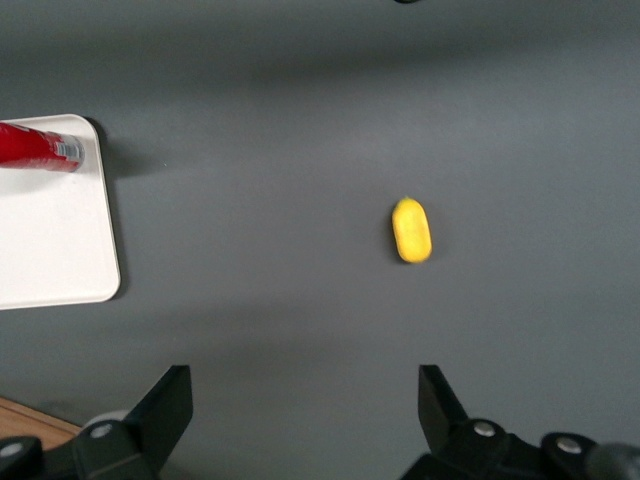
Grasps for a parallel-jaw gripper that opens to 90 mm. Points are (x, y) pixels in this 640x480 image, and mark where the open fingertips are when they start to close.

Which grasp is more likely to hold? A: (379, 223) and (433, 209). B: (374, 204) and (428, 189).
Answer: A

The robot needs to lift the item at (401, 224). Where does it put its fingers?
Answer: [[386, 235], [432, 224]]

